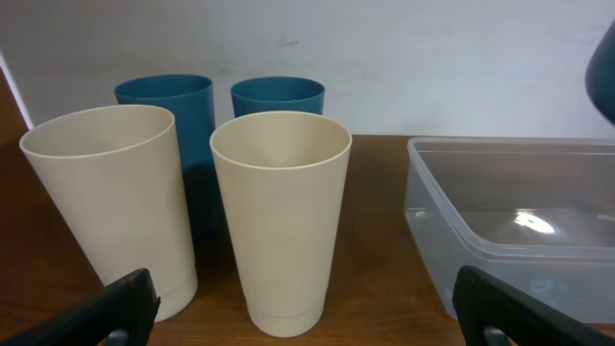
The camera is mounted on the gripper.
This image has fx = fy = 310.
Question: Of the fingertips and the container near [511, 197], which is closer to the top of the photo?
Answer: the container near [511, 197]

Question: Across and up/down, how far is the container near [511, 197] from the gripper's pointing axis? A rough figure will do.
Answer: 11 inches to the right / 5 inches down

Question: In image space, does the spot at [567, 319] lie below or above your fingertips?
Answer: below

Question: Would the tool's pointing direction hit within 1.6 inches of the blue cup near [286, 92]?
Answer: yes

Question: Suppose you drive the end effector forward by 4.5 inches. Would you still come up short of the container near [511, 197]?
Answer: yes

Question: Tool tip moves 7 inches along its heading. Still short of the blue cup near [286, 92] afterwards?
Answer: yes

